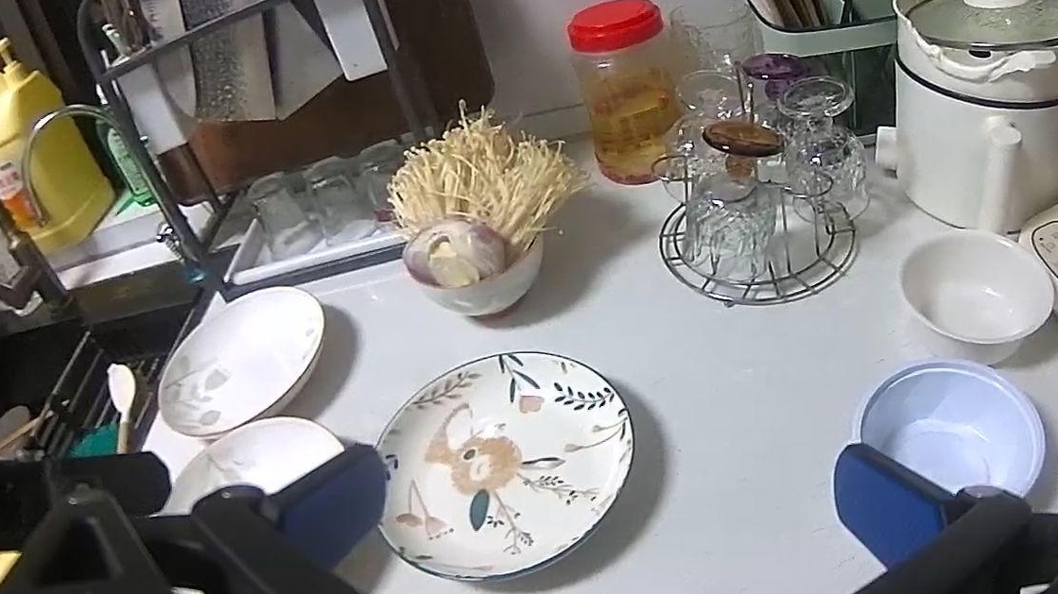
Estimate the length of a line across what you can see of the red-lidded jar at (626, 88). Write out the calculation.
True size: about 18.8 cm
Endpoints: (610, 0), (645, 183)
Apparent size = sqrt((645 - 610)^2 + (183 - 0)^2) = 186 px
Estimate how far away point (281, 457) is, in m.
0.490
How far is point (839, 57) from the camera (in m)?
0.625
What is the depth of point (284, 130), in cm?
67.6
